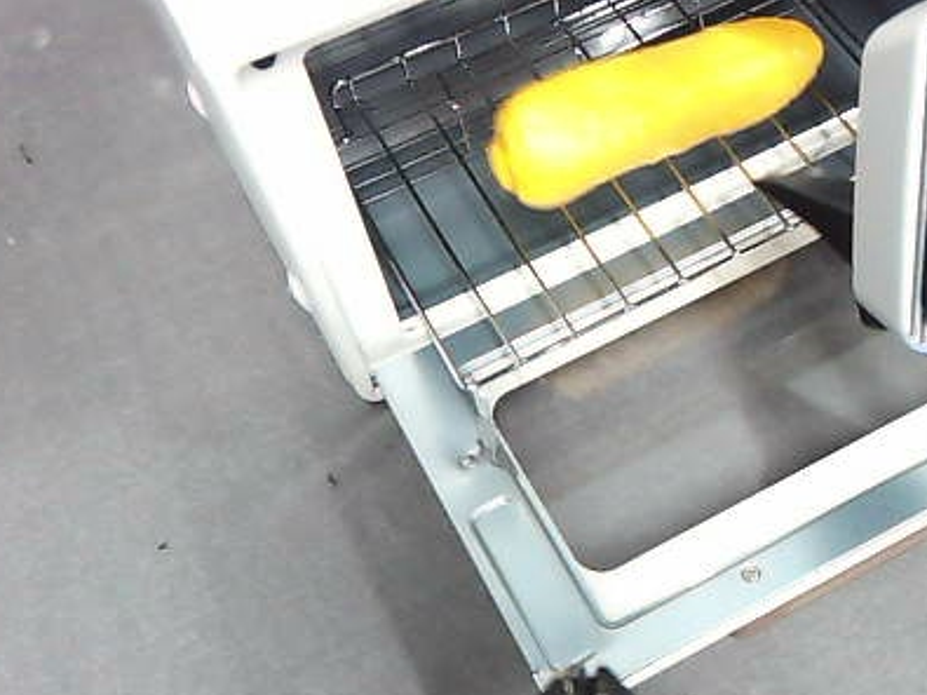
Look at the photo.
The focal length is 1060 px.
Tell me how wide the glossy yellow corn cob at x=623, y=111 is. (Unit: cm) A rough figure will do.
Approximately 4 cm.
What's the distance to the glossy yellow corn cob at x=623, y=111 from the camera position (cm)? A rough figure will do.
The depth is 38 cm.
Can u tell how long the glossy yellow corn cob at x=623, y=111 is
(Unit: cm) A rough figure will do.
Around 13 cm, longest side.
